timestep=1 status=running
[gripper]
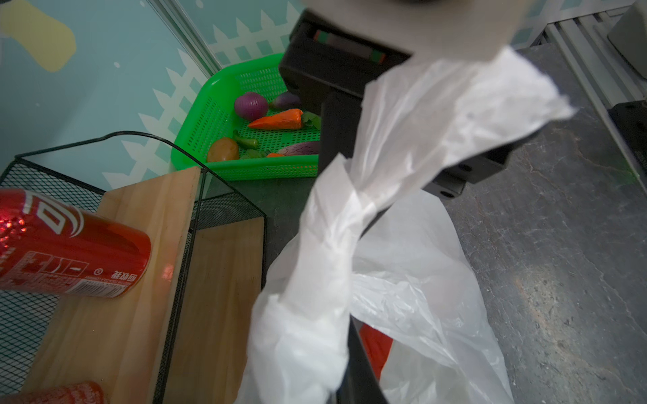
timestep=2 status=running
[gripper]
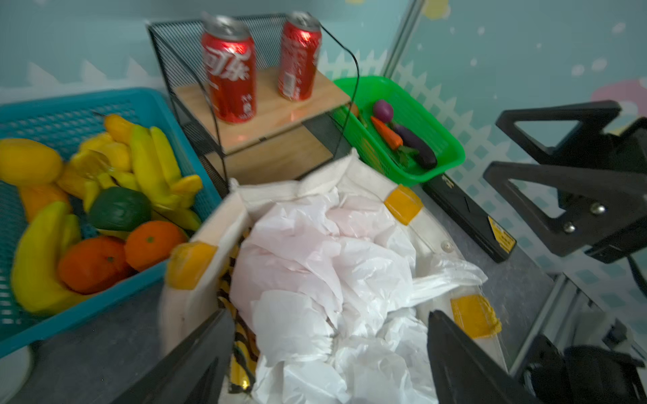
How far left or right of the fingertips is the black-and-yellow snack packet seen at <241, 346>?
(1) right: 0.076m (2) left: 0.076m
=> 2
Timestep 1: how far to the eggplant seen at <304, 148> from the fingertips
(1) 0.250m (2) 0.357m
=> 2
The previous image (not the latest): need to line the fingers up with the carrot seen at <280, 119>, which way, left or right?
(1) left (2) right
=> 1
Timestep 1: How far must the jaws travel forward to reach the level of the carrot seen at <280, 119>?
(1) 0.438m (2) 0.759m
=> 1
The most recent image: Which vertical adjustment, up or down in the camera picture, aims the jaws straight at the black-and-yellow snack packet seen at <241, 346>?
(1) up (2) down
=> 2
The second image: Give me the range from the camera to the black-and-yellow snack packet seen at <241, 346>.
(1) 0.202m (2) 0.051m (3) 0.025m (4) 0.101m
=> 1
